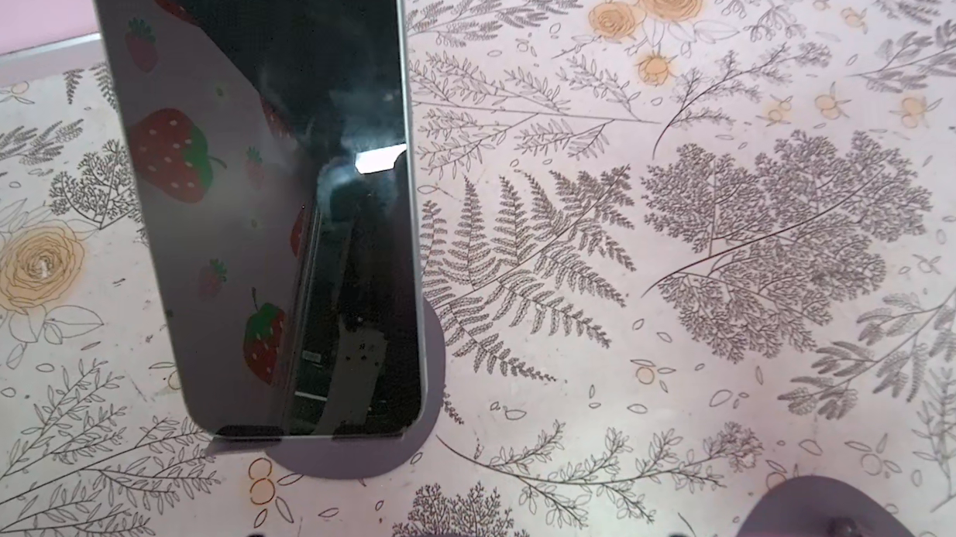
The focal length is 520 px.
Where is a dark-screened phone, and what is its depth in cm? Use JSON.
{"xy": [244, 117], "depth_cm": 12.8}
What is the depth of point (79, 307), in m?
0.23
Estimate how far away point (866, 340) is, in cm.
23.3
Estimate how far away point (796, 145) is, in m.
0.27
